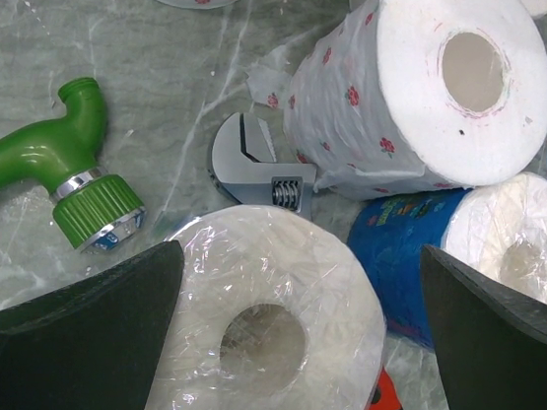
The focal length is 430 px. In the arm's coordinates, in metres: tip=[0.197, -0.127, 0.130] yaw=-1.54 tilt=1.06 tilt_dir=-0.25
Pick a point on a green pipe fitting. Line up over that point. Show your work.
Green pipe fitting: at (28, 161)
Spot straight below the gripper: (277, 251)
Offset right in the picture ≈ -0.097 m
Offset up in the picture ≈ 0.040 m
Picture right, in the arm's axes = (cos(yaw), sin(yaw)) = (cos(-1.54), sin(-1.54)) = (0.031, -1.000)
Picture up, in the arm's axes = (-sin(yaw), cos(yaw)) = (1.000, 0.031)
Move = offset right × picture right + offset up × picture up = -0.097 × (0.031, -1.000) + 0.040 × (1.000, 0.031) = (0.037, 0.098) m
Goal = tip + move = (0.197, -0.127) + (0.037, 0.098) = (0.234, -0.029) m
Distance to move = √(0.037² + 0.098²) = 0.105 m
Lined up to begin with (within 0.02 m)? 0.105 ≥ 0.02, so no
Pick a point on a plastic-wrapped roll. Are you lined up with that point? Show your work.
Plastic-wrapped roll: at (264, 328)
Spot straight below the gripper: (277, 251)
Offset right in the picture ≈ -0.005 m
Offset up in the picture ≈ -0.029 m
Picture right, in the arm's axes = (cos(yaw), sin(yaw)) = (cos(-1.54), sin(-1.54)) = (0.031, -1.000)
Picture up, in the arm's axes = (-sin(yaw), cos(yaw)) = (1.000, 0.031)
Move = offset right × picture right + offset up × picture up = -0.005 × (0.031, -1.000) + (-0.029) × (1.000, 0.031) = (-0.029, 0.004) m
Goal = tip + move = (0.197, -0.127) + (-0.029, 0.004) = (0.168, -0.123) m
Distance to move = √((-0.029)² + 0.004²) = 0.029 m
Lined up (within 0.02 m)? 0.029 ≥ 0.02, so no
